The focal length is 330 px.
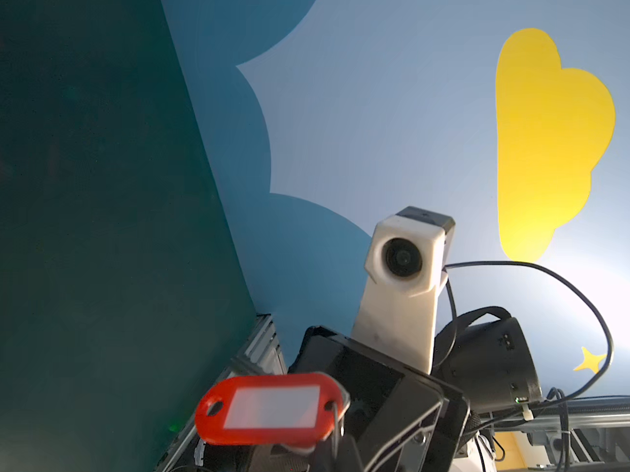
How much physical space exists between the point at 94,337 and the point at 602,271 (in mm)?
786

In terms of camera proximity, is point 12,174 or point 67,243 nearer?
point 12,174

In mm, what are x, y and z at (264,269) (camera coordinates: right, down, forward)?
(-104, 70, 691)

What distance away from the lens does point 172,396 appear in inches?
16.66

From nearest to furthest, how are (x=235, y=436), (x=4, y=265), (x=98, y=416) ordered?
1. (x=235, y=436)
2. (x=4, y=265)
3. (x=98, y=416)

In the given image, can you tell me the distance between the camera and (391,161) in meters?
0.594

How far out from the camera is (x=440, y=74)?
54.4 centimetres

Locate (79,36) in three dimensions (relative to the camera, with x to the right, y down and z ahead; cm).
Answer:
(-25.8, -20.5, 39.7)

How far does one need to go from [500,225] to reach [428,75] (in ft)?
0.907

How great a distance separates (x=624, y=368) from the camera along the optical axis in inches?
23.60

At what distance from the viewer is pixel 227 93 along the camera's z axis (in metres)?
0.613

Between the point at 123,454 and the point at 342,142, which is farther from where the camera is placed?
the point at 342,142

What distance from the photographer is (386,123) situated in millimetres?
580

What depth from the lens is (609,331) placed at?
0.589m

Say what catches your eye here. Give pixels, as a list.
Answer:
- red tag [271,409]

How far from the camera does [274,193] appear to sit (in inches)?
25.51

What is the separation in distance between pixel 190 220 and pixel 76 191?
6.98 inches

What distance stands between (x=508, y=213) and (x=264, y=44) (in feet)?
1.663
